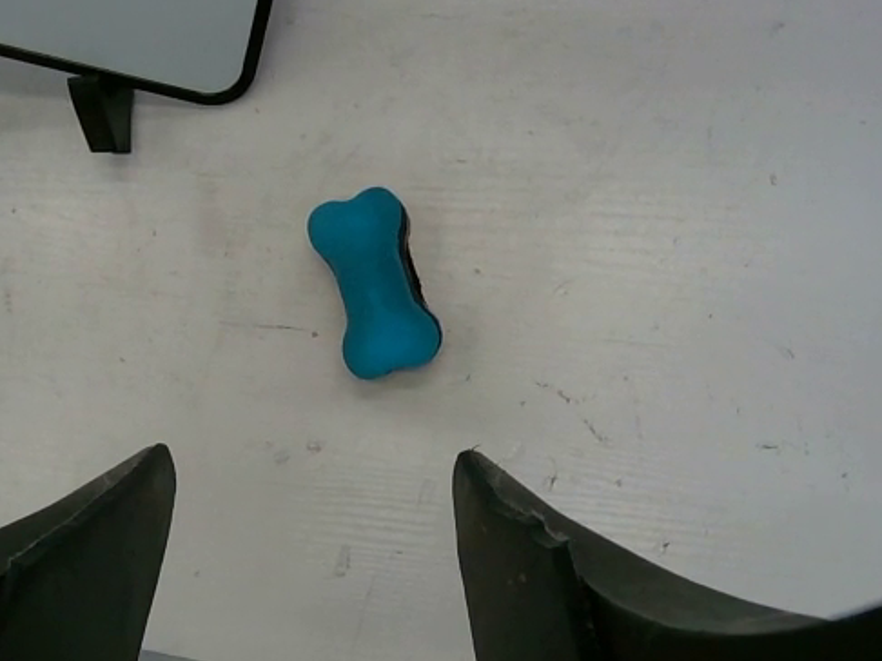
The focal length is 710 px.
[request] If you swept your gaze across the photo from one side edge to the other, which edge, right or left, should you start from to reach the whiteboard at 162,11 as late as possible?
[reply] Right.
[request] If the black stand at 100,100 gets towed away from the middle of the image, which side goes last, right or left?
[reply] Right.
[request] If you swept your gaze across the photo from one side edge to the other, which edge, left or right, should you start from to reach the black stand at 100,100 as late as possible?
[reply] Right.
